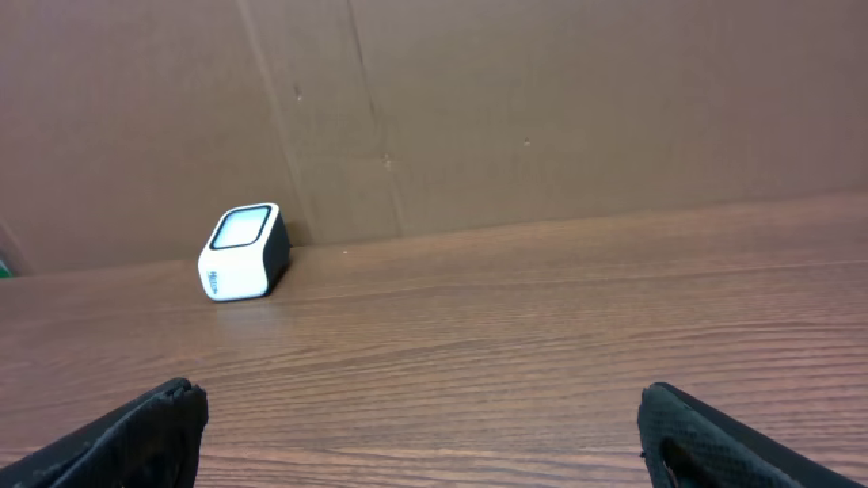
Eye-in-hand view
[INFO] the scanner located at (244, 251) aperture needed (centimeters): 12
[INFO] measured depth of the scanner located at (244, 251) (centimeters): 55
